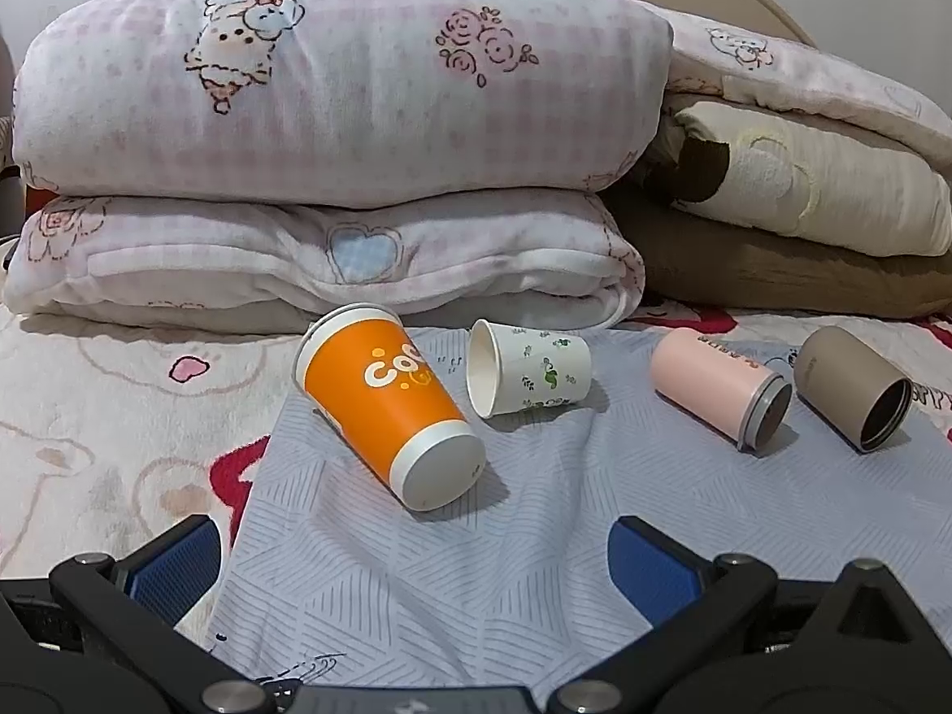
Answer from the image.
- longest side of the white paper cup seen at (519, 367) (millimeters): 98
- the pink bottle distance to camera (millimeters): 404
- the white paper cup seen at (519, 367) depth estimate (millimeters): 414
